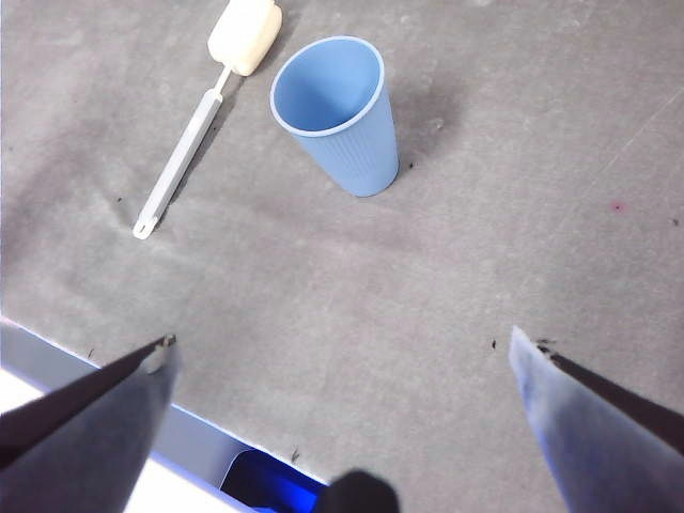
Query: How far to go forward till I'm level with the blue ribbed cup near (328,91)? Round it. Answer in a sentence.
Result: The fingertips would draw level with the blue ribbed cup near (328,91) after a forward move of 11 inches.
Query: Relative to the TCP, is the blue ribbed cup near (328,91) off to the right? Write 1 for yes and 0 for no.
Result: 0
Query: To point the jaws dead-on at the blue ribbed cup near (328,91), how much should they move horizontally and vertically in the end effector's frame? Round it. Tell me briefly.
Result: You'd move 1 inch left and 2 inches up.
